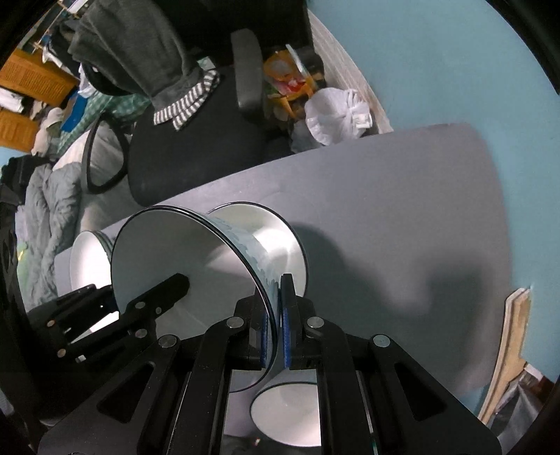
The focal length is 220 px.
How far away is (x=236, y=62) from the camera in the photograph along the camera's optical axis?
307mm

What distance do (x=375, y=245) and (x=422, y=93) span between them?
306mm

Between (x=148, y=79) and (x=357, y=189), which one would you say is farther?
(x=148, y=79)

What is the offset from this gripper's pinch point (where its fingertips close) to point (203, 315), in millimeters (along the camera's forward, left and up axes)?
(15, 51, -29)

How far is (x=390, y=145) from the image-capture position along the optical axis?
19.1 cm

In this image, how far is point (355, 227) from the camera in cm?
19.7

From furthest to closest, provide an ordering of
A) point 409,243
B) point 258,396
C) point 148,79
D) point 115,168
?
point 115,168
point 148,79
point 409,243
point 258,396

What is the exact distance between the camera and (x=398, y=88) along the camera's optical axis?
0.326 meters

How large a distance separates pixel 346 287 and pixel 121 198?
110.5 cm

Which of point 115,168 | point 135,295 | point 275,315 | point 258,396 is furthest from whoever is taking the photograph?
point 115,168

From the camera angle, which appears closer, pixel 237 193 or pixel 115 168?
pixel 237 193

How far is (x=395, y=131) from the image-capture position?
189 mm

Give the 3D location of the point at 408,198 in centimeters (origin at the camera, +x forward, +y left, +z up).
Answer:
(18.4, -13.8, 2.8)

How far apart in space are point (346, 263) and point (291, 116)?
0.594 meters

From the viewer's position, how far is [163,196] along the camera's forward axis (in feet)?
1.770

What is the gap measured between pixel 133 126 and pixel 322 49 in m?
1.322

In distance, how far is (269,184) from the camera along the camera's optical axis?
0.222 meters

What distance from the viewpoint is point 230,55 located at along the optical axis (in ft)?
1.594

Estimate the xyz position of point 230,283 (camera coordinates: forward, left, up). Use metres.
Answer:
(0.139, 0.027, -0.038)

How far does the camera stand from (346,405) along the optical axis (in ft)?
0.129

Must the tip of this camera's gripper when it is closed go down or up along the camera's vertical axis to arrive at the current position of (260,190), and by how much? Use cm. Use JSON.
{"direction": "up", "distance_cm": 7.4}

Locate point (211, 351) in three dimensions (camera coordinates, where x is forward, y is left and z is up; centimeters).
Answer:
(6.3, 2.0, -4.3)

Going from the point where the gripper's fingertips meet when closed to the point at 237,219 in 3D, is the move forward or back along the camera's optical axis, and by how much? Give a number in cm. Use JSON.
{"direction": "forward", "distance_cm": 3.9}

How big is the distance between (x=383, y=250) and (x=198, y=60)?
0.660 meters

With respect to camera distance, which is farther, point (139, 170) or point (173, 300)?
point (139, 170)

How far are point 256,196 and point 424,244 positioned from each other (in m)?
0.183

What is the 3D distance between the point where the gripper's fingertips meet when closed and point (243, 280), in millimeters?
20
